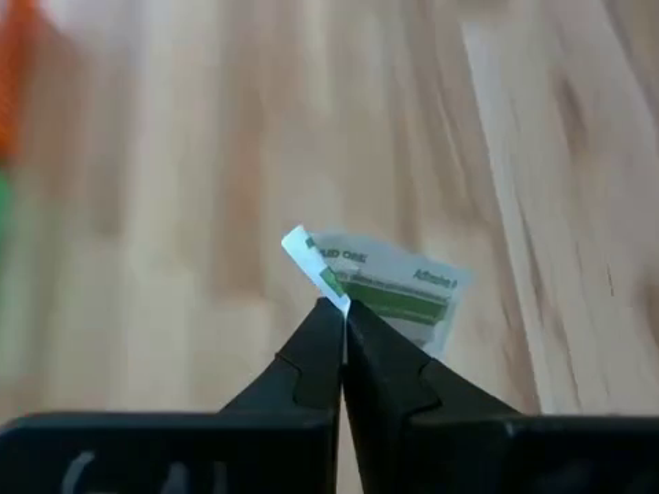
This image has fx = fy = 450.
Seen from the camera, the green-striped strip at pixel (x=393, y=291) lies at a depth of 11.7 centimeters.
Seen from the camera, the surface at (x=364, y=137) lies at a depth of 27.2 centimeters.
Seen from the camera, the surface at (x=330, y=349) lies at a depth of 7.9 centimeters.
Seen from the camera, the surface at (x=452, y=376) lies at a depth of 7.0 centimeters.
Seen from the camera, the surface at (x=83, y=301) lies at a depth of 25.5 centimeters.
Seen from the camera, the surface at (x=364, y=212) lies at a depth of 25.6 centimeters.
